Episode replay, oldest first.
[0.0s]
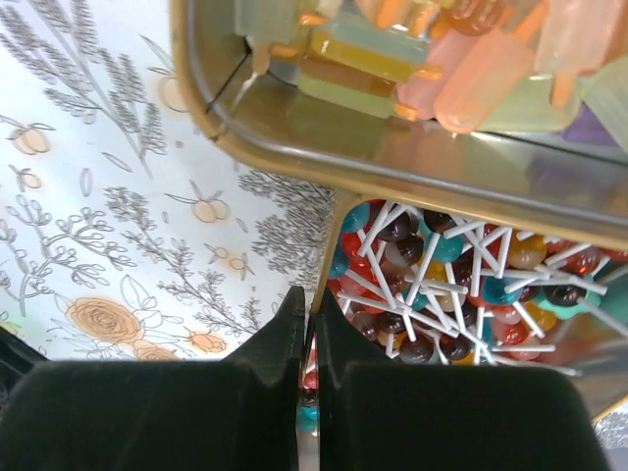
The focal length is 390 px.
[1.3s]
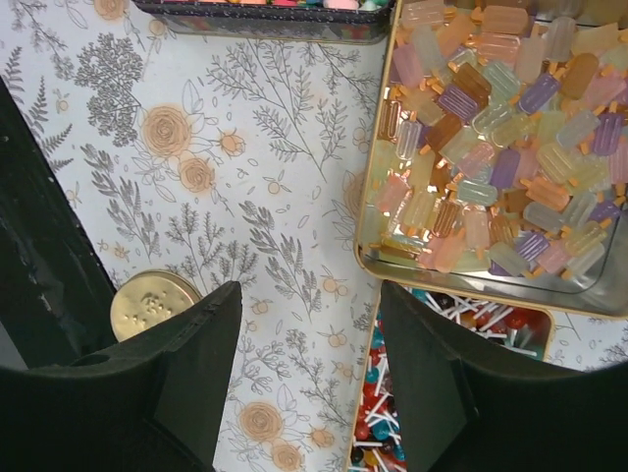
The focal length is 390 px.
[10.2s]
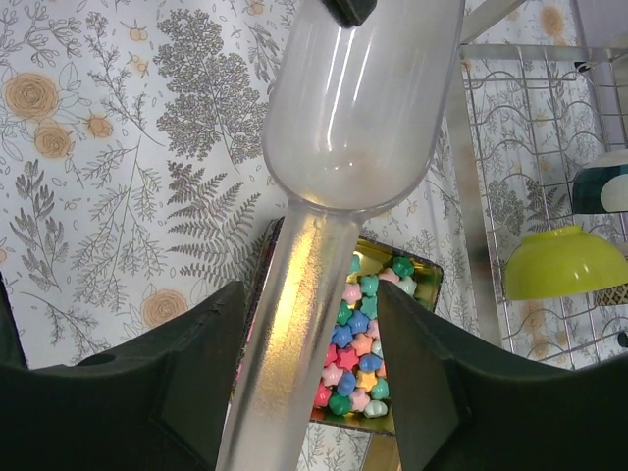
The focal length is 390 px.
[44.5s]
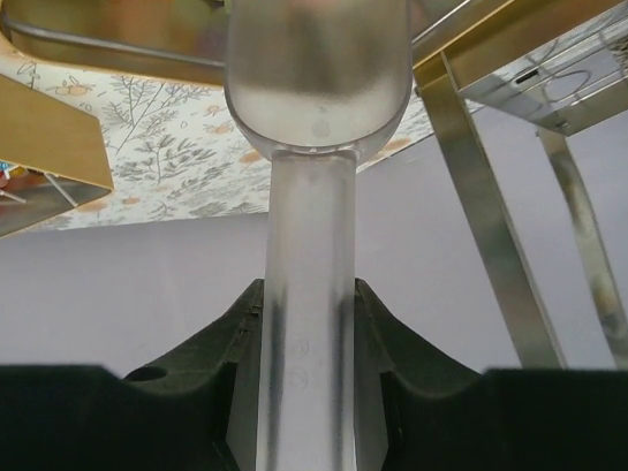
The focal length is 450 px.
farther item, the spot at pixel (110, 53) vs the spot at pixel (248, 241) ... The spot at pixel (248, 241)
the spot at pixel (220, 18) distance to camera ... 20.0 cm
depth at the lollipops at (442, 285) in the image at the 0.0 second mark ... 15.0 cm
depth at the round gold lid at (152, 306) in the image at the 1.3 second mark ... 32.3 cm
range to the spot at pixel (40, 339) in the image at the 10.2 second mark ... 31.8 cm
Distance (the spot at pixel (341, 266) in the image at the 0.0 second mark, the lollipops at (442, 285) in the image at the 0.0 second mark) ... 4.0 cm
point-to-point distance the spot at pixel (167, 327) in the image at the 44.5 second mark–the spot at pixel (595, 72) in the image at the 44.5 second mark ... 55.6 cm
